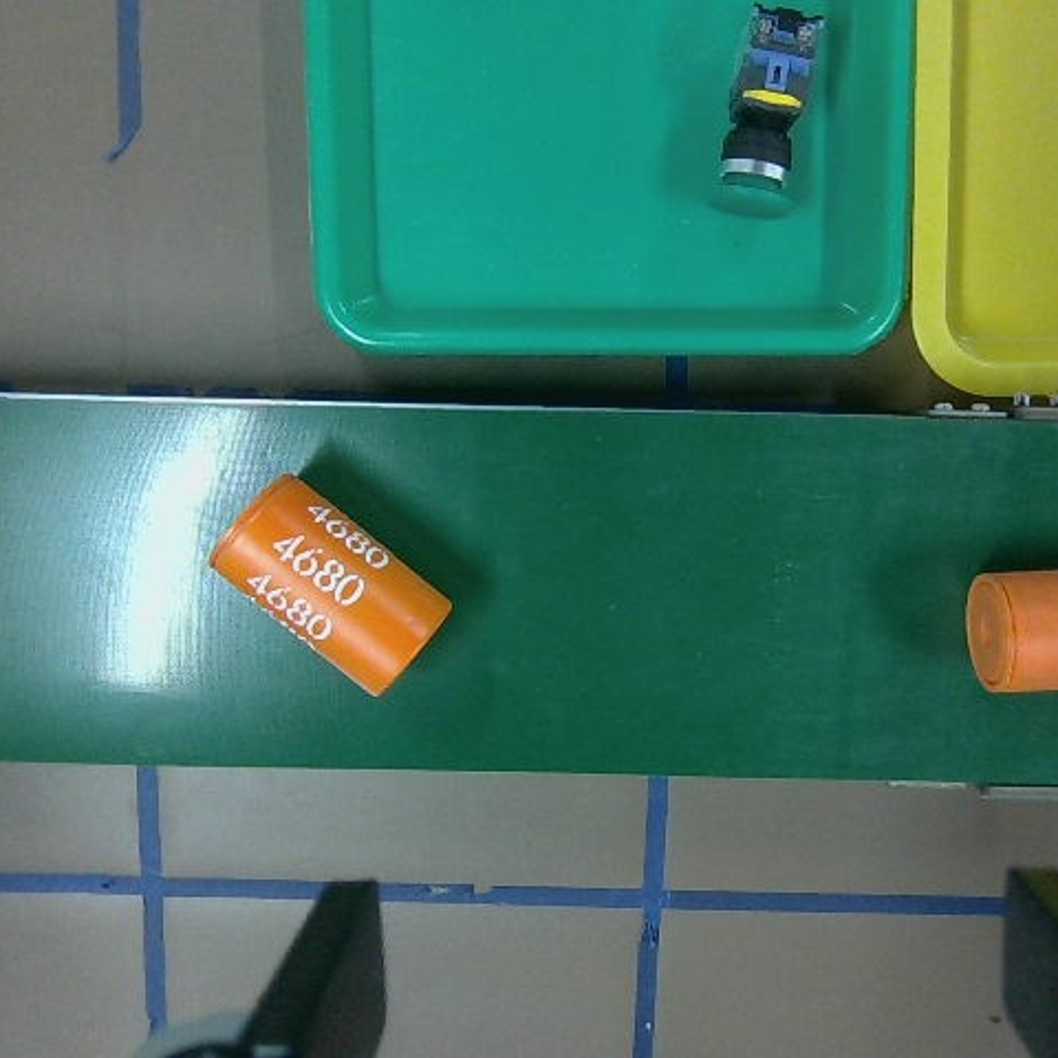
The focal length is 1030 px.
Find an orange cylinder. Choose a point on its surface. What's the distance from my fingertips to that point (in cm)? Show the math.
Where the fingertips would meet: at (686, 898), depth: about 16.0 cm
Orange cylinder: at (325, 578), depth: about 38.6 cm
Forward = object depth - fingertip depth = 38.6 - 16.0 = 22.6 cm
Right of the fingertips: about -11.9 cm
Down from the fingertips: about -3.9 cm
Distance = sqrt(forward^2 + right^2 + down^2) = sqrt(22.6^2 + (-11.9)^2 + (-3.9)^2) = 25.8 cm
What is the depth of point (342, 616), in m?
0.39
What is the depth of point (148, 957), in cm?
50.6
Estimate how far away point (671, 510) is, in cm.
40.6
